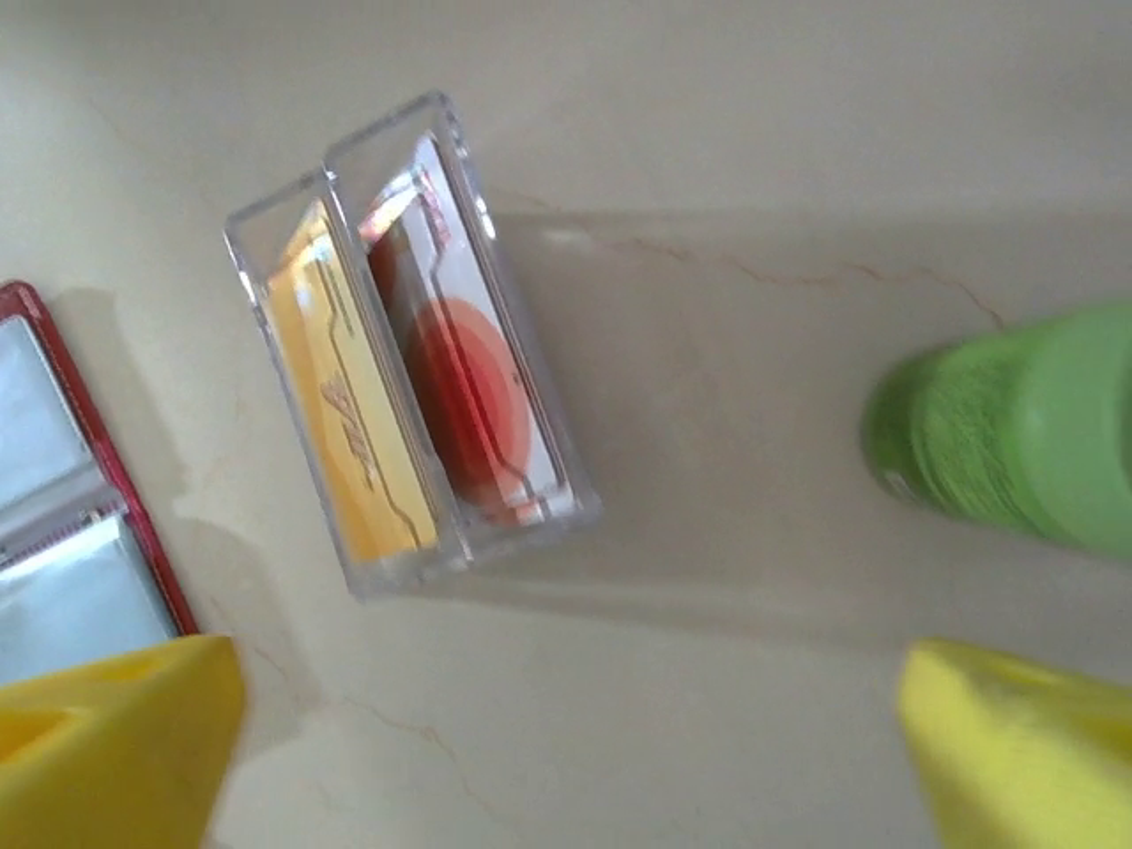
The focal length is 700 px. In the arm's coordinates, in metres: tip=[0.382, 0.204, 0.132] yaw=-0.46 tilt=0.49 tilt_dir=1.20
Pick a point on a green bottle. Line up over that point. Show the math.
Green bottle: at (1003, 428)
Where the gripper would land: (587, 546)
Offset right in the image ≈ 0.080 m
Offset up in the image ≈ 0.035 m
Image right, in the arm's axes = (cos(yaw), sin(yaw)) = (cos(-0.46), sin(-0.46)) = (0.896, -0.444)
Image up, in the arm's axes = (-sin(yaw), cos(yaw)) = (0.444, 0.896)
Move = offset right * image right + offset up * image up = 0.080 * (0.896, -0.444) + 0.035 * (0.444, 0.896) = (0.087, -0.004) m
New position = tip + move = (0.382, 0.204) + (0.087, -0.004) = (0.469, 0.200) m
Distance to move = sqrt(0.087^2 + (-0.004)^2) = 0.087 m
Lined up already (within 0.02 m)? 0.087 >= 0.02, so no
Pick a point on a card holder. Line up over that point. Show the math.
Card holder: at (89, 584)
Where the gripper would land: (587, 546)
Offset right in the image ≈ -0.153 m
Offset up in the image ≈ -0.013 m
Image right, in the arm's axes = (cos(yaw), sin(yaw)) = (cos(-0.46), sin(-0.46)) = (0.896, -0.444)
Image up, in the arm's axes = (-sin(yaw), cos(yaw)) = (0.444, 0.896)
Move = offset right * image right + offset up * image up = -0.153 * (0.896, -0.444) + (-0.013) * (0.444, 0.896) = (-0.143, 0.056) m
New position = tip + move = (0.382, 0.204) + (-0.143, 0.056) = (0.239, 0.260) m
Distance to move = sqrt((-0.143)^2 + 0.056^2) = 0.154 m
Lined up already (within 0.02 m)? 0.154 >= 0.02, so no
